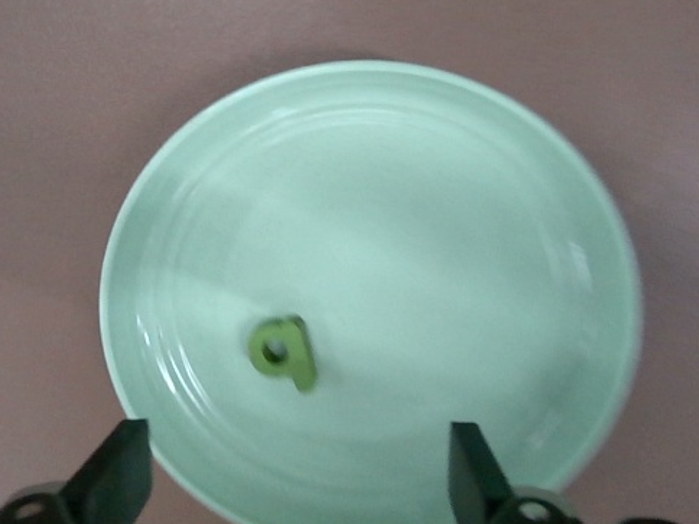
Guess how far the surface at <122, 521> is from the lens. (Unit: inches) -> 5.3 in.
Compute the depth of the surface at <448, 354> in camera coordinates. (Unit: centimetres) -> 23.6 cm.
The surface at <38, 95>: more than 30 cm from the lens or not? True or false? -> False.
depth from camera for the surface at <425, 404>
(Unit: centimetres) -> 24.4 cm.
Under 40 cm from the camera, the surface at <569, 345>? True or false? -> True.
